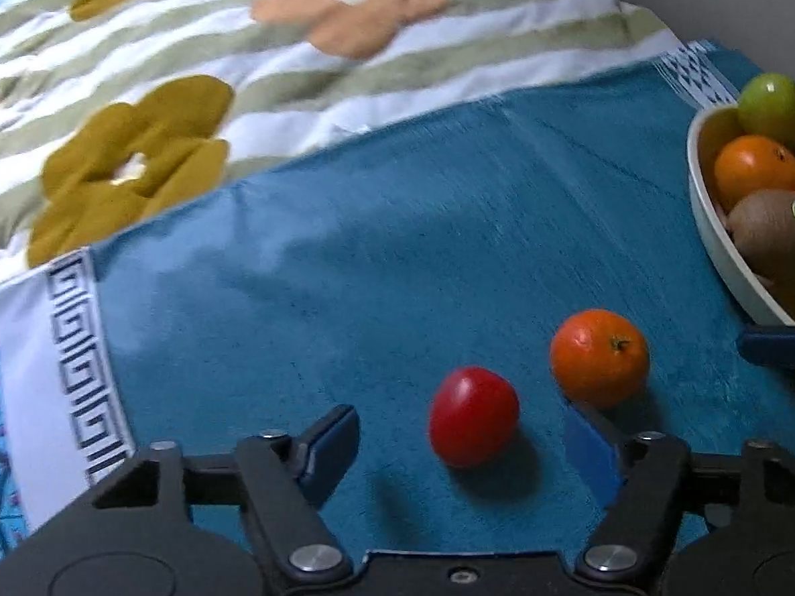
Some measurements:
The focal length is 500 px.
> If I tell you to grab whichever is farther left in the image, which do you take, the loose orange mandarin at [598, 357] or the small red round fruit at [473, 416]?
the small red round fruit
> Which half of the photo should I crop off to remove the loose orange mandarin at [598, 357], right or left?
right
